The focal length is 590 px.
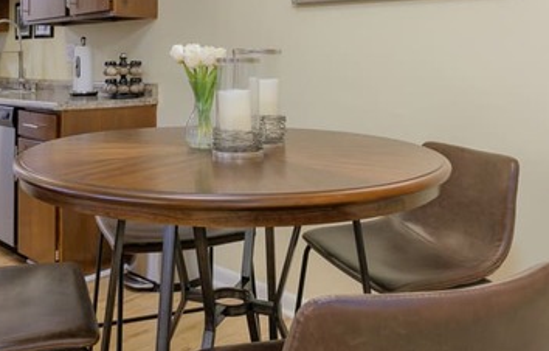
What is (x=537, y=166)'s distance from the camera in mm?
1962

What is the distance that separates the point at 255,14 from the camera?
2.62 m

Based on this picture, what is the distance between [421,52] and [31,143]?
1892 millimetres

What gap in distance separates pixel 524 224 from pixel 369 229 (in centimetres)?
50

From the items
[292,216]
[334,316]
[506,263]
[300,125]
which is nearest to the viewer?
[334,316]

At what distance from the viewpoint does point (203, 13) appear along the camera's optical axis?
111 inches

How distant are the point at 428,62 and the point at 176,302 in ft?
4.73

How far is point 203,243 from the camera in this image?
1330 mm

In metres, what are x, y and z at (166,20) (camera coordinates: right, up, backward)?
(-0.57, 0.82, -3.02)

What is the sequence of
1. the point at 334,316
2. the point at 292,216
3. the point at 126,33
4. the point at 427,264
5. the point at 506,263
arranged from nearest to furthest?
the point at 334,316 → the point at 292,216 → the point at 427,264 → the point at 506,263 → the point at 126,33

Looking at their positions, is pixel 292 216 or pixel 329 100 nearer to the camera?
pixel 292 216

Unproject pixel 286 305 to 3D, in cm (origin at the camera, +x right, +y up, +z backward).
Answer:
(4, -56, -263)

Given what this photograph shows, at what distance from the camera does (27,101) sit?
2.84 m

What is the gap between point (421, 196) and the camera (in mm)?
1156

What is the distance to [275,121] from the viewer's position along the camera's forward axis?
1558 mm

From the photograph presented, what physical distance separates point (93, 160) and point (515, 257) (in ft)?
4.71

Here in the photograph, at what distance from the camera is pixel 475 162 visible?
6.03ft

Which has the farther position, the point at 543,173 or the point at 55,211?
the point at 55,211

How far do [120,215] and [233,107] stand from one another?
1.43 ft

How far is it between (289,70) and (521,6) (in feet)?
3.11

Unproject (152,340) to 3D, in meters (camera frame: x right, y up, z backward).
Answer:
(-0.49, -0.65, -2.35)

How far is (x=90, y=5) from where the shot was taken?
299 cm
